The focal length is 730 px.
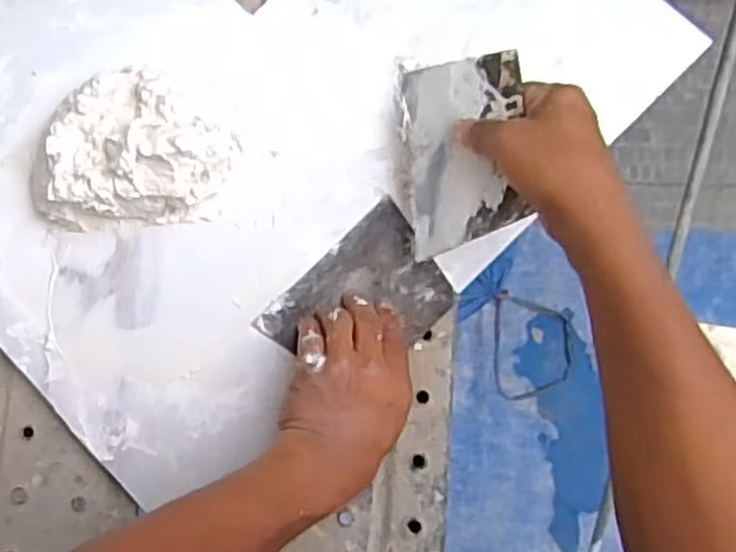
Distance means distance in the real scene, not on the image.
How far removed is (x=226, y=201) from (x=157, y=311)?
11.2 centimetres

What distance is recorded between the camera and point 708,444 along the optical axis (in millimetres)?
428

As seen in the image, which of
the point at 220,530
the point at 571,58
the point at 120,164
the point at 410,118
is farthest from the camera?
the point at 571,58

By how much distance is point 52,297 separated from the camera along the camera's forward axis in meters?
0.587

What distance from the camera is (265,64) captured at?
65.0 centimetres

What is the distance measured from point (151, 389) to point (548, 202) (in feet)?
1.096

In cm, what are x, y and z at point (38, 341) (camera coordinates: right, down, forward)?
(-28.1, 5.7, 57.9)

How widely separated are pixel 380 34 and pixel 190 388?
357mm

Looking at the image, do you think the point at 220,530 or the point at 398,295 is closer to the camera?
the point at 220,530

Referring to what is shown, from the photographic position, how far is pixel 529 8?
2.282ft

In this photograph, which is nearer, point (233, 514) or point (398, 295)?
point (233, 514)

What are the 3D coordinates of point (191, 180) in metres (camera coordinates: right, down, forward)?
(-0.145, -0.079, 0.579)

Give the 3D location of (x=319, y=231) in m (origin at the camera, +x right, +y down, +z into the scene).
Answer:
(-0.044, -0.039, 0.634)

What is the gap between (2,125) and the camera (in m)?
0.601

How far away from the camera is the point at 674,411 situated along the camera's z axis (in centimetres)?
43.7

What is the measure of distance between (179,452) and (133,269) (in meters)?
0.159

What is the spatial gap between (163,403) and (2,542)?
187 millimetres

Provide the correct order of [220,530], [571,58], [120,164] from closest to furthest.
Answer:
[220,530] < [120,164] < [571,58]

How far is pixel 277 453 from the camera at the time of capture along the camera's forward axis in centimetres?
49.0

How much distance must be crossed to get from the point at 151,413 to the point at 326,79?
332 mm

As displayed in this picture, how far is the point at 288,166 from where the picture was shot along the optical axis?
25.08 inches

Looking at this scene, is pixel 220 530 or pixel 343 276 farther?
pixel 343 276

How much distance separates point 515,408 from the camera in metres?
2.860
